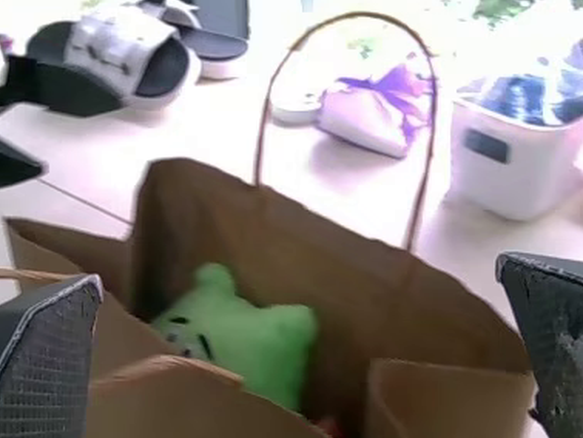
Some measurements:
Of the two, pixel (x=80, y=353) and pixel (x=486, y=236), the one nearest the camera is pixel (x=80, y=353).
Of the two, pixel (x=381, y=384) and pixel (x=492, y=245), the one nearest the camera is pixel (x=381, y=384).
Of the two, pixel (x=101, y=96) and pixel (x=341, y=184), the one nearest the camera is pixel (x=101, y=96).
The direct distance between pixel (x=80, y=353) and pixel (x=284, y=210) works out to 190 millimeters.
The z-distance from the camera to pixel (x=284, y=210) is 279 millimeters.
